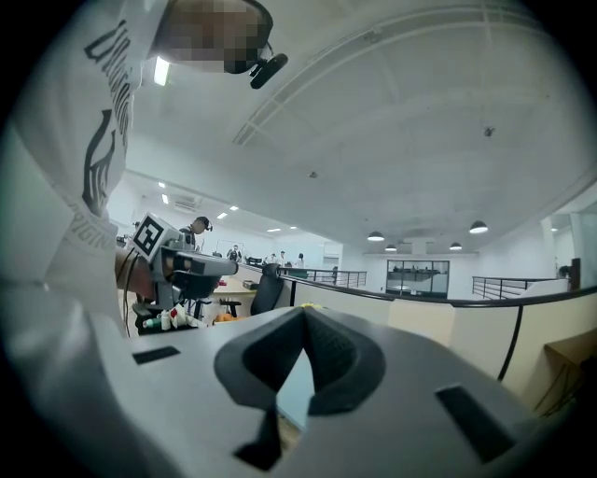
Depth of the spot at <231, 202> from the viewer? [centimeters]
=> about 255.0 centimeters
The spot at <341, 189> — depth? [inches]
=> about 159.2 inches
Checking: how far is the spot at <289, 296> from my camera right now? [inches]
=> about 54.7 inches
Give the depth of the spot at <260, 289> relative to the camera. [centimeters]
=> about 150.8 centimeters
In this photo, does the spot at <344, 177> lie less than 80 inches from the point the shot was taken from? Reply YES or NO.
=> NO
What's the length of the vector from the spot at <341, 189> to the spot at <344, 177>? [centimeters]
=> about 50.6 centimeters
